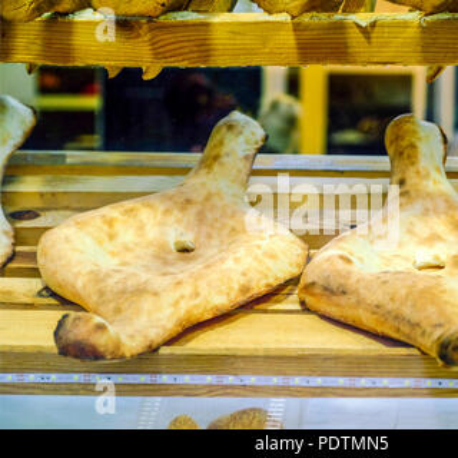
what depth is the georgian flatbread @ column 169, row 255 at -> 39.4 inches
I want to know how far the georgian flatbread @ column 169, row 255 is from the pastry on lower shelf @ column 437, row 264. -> 9.9 inches
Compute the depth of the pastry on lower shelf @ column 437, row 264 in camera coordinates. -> 38.4 inches
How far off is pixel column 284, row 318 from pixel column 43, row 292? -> 9.1 inches
